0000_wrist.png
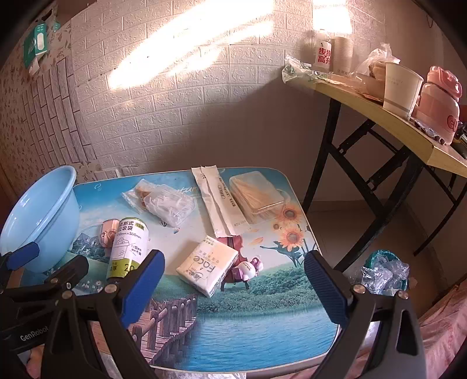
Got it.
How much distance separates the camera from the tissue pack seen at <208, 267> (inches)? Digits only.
7.5

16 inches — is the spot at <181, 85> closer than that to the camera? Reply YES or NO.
NO.

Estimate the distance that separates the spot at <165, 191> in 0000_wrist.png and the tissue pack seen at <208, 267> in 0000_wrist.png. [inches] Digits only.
6.4

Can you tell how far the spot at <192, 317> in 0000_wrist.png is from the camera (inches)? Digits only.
6.4

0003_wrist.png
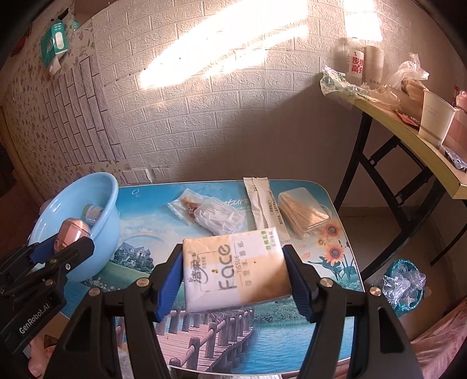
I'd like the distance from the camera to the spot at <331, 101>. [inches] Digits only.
21.1

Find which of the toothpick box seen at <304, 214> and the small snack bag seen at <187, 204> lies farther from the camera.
small snack bag

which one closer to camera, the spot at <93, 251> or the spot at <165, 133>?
spot at <93, 251>

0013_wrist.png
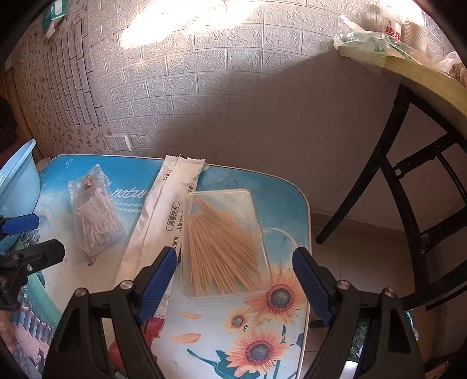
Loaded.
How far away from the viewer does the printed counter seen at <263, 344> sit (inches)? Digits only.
3.8

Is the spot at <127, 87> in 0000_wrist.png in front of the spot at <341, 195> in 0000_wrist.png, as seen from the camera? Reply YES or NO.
YES.

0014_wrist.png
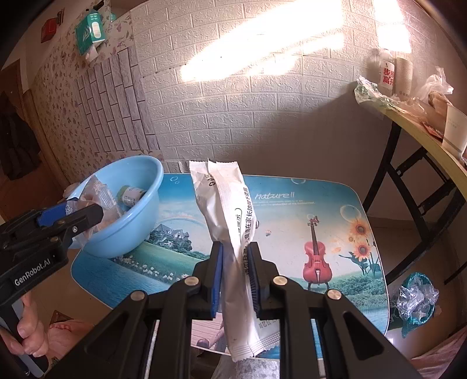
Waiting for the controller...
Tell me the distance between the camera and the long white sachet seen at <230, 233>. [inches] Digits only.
4.7

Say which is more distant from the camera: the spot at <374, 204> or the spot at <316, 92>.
spot at <374, 204>

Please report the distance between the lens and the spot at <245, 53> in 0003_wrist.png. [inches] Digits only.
17.9

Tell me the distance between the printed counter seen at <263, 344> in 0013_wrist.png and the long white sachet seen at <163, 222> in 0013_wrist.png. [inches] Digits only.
5.3

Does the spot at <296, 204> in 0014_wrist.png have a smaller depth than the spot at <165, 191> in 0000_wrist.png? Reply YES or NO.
NO.

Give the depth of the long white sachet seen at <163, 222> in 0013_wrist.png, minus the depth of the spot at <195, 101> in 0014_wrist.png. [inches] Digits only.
-19.8

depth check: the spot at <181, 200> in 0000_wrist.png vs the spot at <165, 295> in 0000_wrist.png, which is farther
spot at <181, 200> in 0000_wrist.png

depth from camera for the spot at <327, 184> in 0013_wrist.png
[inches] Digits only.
24.4

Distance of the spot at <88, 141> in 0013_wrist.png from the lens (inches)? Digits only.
30.0

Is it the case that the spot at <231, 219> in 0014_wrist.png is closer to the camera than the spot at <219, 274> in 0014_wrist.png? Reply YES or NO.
NO.

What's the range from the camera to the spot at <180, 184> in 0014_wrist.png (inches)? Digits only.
16.6

